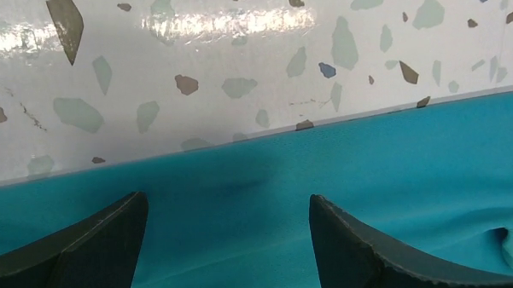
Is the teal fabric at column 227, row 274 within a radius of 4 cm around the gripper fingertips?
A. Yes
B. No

B. No

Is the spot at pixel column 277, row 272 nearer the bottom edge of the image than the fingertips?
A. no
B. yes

B. yes

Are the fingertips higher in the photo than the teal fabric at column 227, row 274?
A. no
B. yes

B. yes

